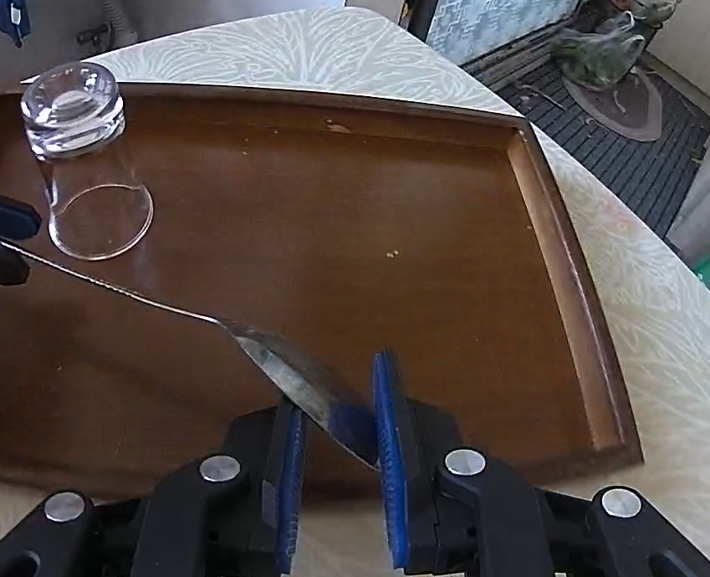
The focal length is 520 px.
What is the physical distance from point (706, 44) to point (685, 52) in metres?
0.098

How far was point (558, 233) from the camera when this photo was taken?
21.2 centimetres

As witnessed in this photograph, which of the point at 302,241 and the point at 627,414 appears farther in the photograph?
the point at 302,241

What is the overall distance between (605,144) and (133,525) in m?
1.469

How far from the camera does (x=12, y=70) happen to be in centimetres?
96.5

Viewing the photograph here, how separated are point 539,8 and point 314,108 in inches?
49.49

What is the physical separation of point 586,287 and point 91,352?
191 millimetres

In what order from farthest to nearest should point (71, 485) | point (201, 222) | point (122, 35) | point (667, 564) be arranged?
point (122, 35) > point (201, 222) > point (71, 485) > point (667, 564)

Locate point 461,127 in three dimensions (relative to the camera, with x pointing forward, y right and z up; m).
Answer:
(0.239, 0.052, 0.078)

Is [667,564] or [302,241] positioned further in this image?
[302,241]

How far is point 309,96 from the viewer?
22.0 centimetres

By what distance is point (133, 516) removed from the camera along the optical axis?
0.074 meters

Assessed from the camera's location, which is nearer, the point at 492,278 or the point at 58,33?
the point at 492,278

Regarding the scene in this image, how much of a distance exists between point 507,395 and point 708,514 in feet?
0.412

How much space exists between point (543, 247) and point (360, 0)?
516 millimetres

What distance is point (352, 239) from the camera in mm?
208

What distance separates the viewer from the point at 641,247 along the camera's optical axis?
256mm

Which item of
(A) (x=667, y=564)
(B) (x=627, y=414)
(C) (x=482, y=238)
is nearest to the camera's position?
(A) (x=667, y=564)

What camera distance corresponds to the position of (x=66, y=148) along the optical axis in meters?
0.138

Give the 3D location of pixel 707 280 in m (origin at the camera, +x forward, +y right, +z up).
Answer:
(0.629, 0.519, -0.003)

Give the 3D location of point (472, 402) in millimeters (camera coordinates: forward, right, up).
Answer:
(181, 43, -42)

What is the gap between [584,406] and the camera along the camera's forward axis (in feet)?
0.606

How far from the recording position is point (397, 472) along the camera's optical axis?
0.278 ft
